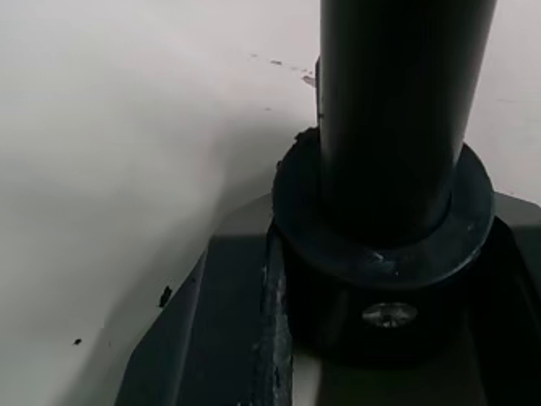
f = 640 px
Q: Along the viewing direction, how far away is pixel (x=429, y=142)?
A: approximately 0.065 metres
Q: Along the viewing direction, how far away is pixel (x=442, y=246)?
A: approximately 0.074 metres
Q: Along the viewing direction, how far away is pixel (x=44, y=354)?
A: approximately 0.095 metres
